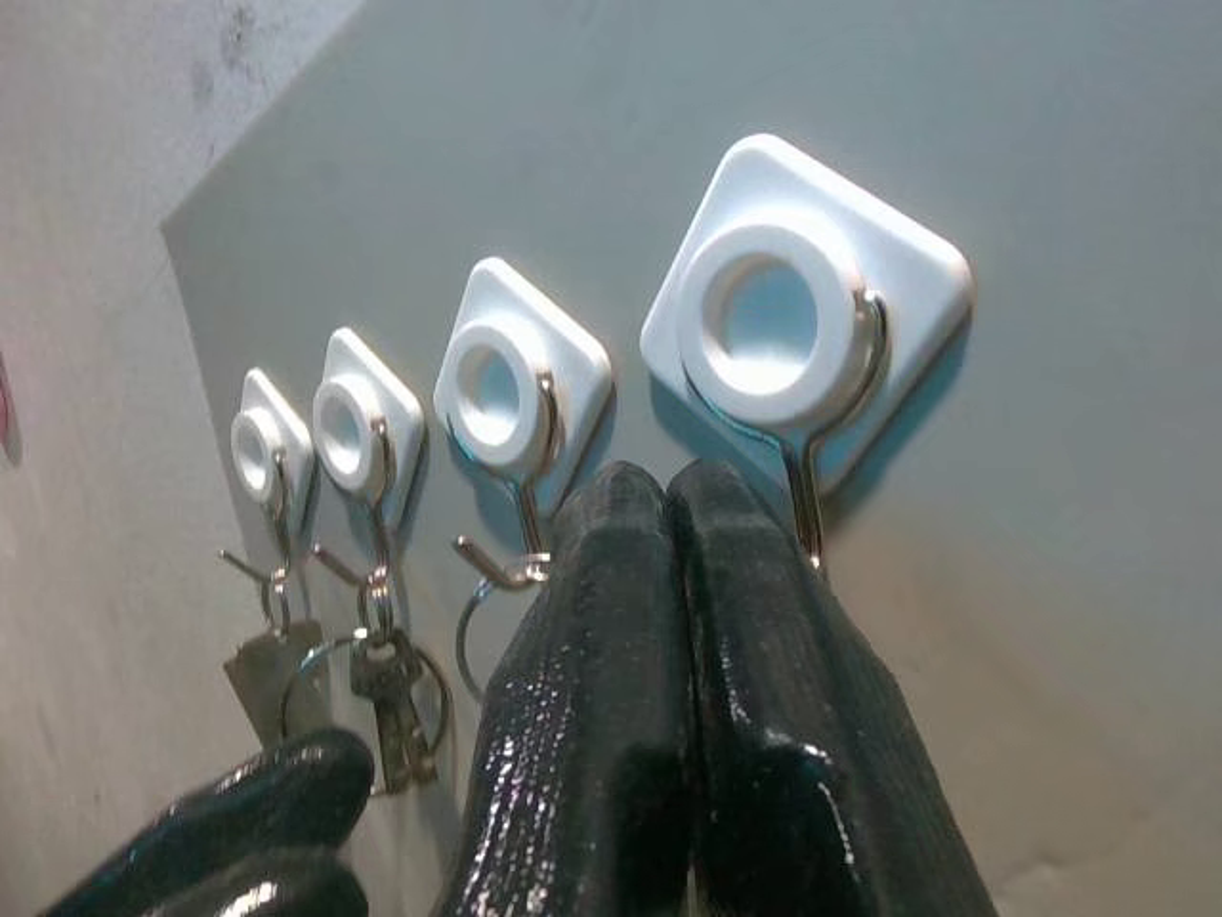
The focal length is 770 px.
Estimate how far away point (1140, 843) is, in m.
0.10
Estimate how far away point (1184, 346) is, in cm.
8.2
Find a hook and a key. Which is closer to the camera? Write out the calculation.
Hook: at (273, 583), depth ≈ 25.3 cm
Key: at (384, 673), depth ≈ 19.3 cm
Depths: 19.3 < 25.3
Answer: key
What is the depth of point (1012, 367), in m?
0.09
